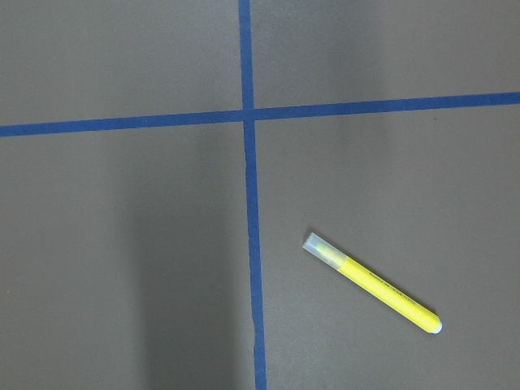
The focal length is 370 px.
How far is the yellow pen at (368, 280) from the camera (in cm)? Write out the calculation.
Actual span ≈ 13.6 cm
Endpoints: (307, 239), (440, 329)
Span in pixels = √((440 − 307)² + (329 − 239)²) = 161 px
Depth = focal length × actual span / span in pixels = 370 × 13.6 / 161 = 31.3 cm
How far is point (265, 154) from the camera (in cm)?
33.2
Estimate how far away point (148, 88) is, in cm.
33.7
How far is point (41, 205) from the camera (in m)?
0.347
